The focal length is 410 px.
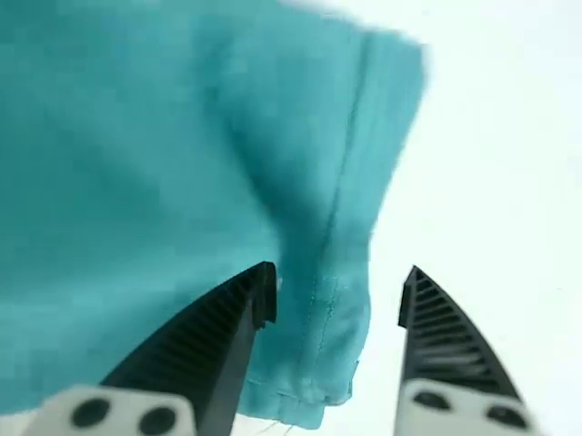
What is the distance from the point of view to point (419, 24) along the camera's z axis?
185 millimetres

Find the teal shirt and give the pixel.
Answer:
(183, 163)

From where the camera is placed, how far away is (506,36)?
194 millimetres

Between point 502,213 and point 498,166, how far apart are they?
2.5cm

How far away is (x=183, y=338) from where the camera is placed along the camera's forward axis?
0.315 feet

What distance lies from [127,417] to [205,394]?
1.5 cm

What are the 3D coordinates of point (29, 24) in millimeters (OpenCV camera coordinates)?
(-94, -68, 142)

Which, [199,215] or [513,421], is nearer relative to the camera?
[513,421]

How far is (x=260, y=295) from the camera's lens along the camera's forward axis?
12.1 cm

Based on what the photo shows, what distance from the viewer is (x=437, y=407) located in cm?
7.3

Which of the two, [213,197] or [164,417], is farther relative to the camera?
[213,197]

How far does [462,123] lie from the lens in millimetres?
199

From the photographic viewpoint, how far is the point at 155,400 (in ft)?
0.242

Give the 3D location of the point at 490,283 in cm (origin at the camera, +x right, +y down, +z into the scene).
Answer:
(10.2, 3.5, 22.0)

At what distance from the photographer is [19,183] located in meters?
0.148

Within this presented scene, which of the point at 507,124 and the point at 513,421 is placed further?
the point at 507,124

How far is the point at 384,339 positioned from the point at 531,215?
0.101 metres
